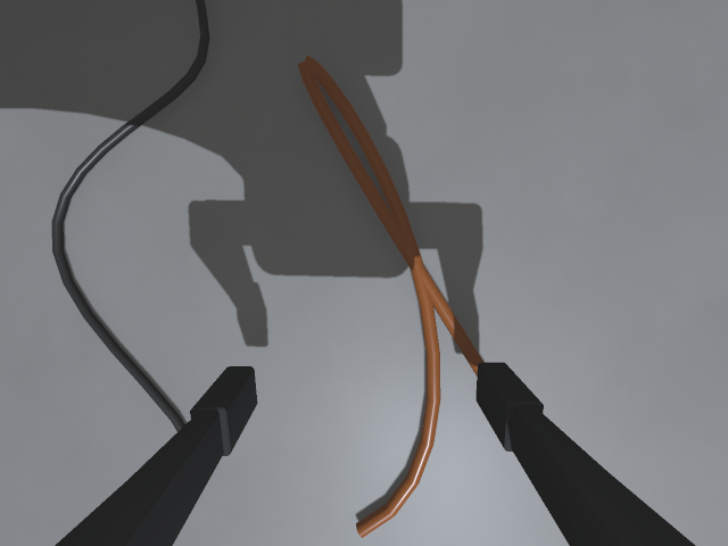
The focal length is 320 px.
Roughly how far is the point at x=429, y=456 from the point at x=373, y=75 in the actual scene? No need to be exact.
Roughly 175 mm
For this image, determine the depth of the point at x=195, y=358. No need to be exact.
Roughly 152 mm
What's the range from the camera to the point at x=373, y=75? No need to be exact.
Roughly 145 mm
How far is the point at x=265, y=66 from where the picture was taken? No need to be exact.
Roughly 148 mm
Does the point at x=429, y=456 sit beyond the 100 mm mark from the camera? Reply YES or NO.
YES
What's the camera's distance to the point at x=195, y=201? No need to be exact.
Roughly 151 mm
